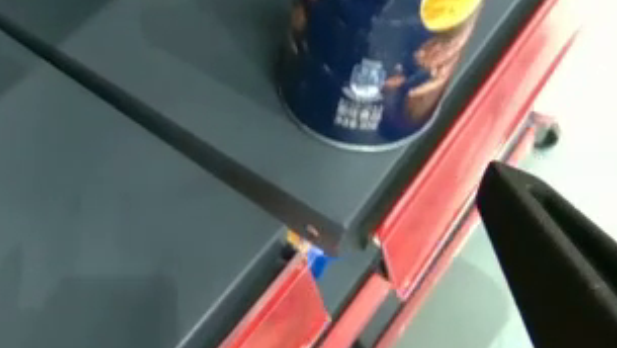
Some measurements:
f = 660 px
Q1. In terms of depth, which comes first from the camera: point x=69, y=233 or point x=543, y=298?
A1. point x=543, y=298

Q2. What's the as-the-crow-flies distance from point x=543, y=298 to point x=302, y=31, in centimetres?
A2. 14.9 cm

Q3. How much more distant than point x=302, y=31 is point x=506, y=312, in centimetres?
A3. 98.7 cm

